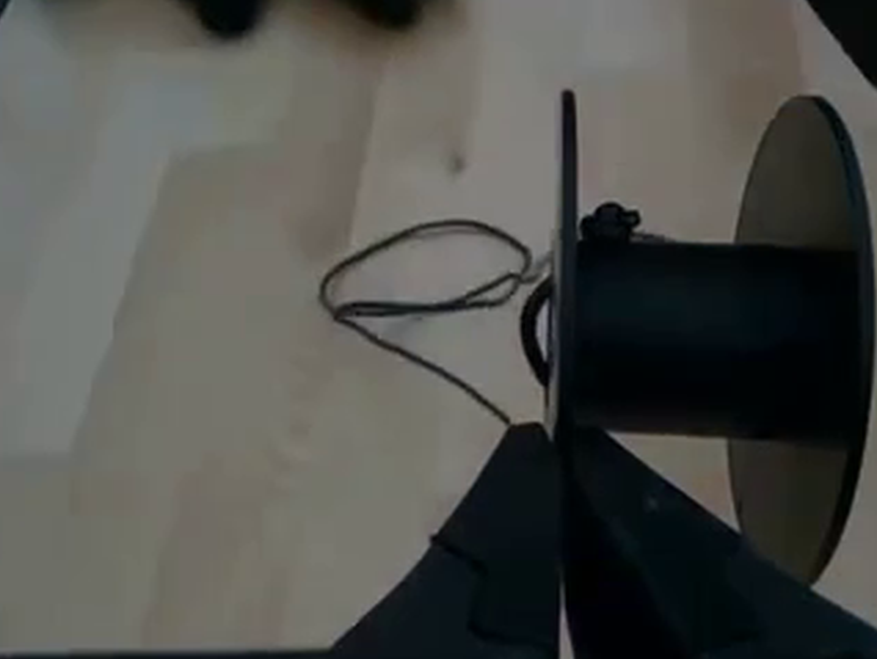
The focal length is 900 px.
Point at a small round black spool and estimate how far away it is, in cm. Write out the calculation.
Position in the image: (715, 335)
Edges: (553, 324), (872, 342)
Size in pixels = √((872 − 553)² + (342 − 324)²) = 320 px
Real size ≈ 3.8 cm
Depth = focal length × real size / size in pixels = 900 × 3.8 / 320 = 10.7 cm
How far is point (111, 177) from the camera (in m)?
0.37
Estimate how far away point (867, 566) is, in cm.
24.9
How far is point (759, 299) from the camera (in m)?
0.11
